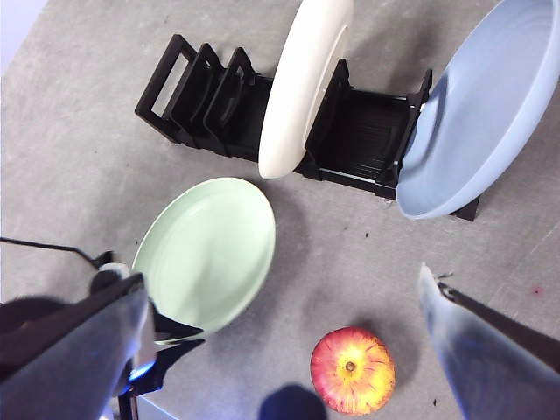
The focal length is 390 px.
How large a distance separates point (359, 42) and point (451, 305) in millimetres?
476

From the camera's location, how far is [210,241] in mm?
484

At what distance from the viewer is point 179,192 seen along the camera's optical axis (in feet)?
1.737

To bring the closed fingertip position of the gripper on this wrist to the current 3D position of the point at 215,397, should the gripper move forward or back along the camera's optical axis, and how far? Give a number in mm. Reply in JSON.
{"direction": "back", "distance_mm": 73}

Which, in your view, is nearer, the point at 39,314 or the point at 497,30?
the point at 39,314

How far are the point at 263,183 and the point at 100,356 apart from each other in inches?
15.79

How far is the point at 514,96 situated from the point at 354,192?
7.48 inches

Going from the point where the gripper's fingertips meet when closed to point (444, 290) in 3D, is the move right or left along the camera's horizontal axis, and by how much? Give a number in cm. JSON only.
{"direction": "right", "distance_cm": 4.1}

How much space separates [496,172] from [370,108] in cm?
23.1

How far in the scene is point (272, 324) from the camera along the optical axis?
425 millimetres

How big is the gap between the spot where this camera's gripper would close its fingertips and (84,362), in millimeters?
65

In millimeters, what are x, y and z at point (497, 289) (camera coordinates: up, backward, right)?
(-74, -363, 192)

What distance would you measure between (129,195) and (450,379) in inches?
21.99

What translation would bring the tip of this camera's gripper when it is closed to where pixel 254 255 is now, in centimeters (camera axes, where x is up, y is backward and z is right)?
(-2.9, -32.0, -3.8)

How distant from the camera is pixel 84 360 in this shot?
87mm

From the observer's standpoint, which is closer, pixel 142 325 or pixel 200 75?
pixel 142 325

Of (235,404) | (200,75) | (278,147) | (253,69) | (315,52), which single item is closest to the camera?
(235,404)

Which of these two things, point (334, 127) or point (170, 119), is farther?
point (170, 119)

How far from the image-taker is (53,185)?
24.29 inches

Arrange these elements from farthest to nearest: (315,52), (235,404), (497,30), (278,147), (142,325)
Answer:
(497,30) → (278,147) → (315,52) → (142,325) → (235,404)

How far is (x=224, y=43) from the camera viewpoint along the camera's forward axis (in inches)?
23.28

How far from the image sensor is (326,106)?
0.410 metres

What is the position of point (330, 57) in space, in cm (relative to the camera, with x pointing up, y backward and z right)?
(12.0, -31.2, 3.4)

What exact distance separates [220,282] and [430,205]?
25.9 cm

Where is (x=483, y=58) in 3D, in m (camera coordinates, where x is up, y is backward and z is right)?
(0.138, -0.364, 0.180)

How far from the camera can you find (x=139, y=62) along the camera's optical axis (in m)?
0.643

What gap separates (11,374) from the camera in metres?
0.066
